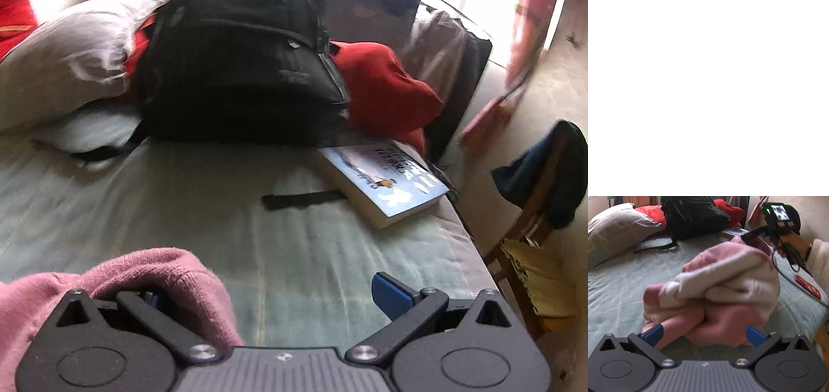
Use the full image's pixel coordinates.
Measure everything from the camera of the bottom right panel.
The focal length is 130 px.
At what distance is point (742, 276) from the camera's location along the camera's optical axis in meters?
0.21

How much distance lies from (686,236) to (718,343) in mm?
572

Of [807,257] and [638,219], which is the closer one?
[807,257]

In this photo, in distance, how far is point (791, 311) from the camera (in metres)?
0.33

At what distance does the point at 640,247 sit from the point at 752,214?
2.02 meters

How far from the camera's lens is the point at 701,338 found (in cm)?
19.9

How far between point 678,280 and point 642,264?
0.958ft

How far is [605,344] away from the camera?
2.55 inches

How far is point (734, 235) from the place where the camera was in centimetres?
70.9

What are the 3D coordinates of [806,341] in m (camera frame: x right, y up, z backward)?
(0.075, -0.036, -0.069)

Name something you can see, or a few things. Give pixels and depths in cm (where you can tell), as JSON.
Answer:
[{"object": "bed", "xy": [612, 286], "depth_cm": 31.9}, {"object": "white sleeve", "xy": [825, 266]}]

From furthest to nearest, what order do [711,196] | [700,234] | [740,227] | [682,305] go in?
1. [711,196]
2. [740,227]
3. [700,234]
4. [682,305]

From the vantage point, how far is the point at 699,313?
21.9 centimetres

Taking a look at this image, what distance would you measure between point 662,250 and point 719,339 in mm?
476

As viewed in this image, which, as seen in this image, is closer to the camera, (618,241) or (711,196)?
(618,241)

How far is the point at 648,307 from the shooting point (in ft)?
0.67

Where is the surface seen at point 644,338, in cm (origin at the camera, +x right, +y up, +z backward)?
(-5.4, -3.8, -9.2)

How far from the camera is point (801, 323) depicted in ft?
1.00
